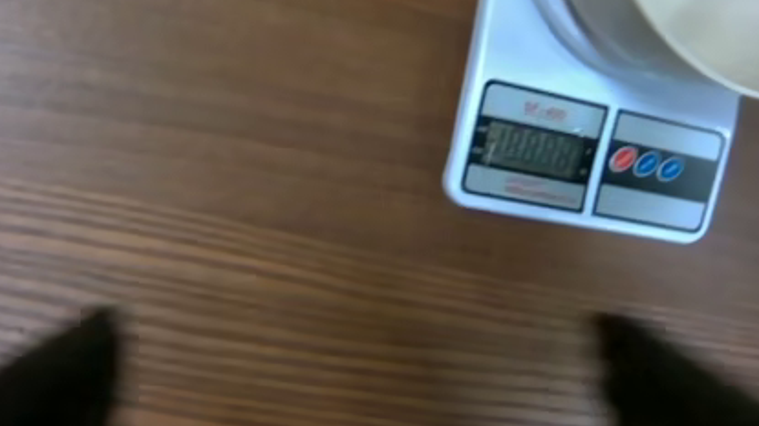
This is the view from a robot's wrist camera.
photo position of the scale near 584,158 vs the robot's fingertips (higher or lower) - Higher
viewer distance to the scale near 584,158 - 29 centimeters
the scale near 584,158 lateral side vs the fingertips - Right
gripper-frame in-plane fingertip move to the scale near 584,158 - 10 centimeters right, then 7 centimeters down
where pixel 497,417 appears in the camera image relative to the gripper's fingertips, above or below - Below
